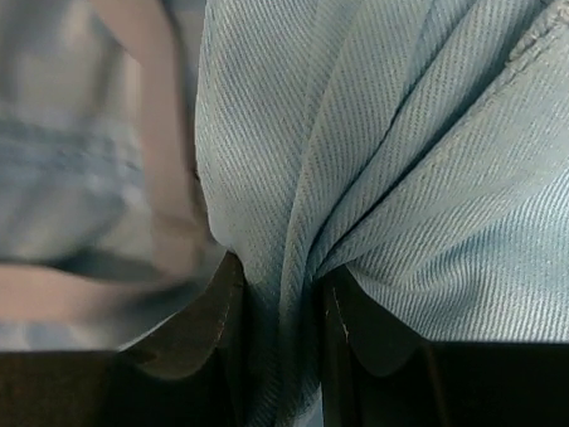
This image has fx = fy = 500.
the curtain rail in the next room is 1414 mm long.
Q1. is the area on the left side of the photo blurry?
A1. yes, the left side is out of focus.

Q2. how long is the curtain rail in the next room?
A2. 1414 mm

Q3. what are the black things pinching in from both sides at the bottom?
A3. gripper fingers

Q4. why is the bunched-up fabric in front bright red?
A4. the bunched-up fabric in front is actually light blue, not red.

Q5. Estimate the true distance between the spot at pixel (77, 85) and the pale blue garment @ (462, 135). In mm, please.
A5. 124

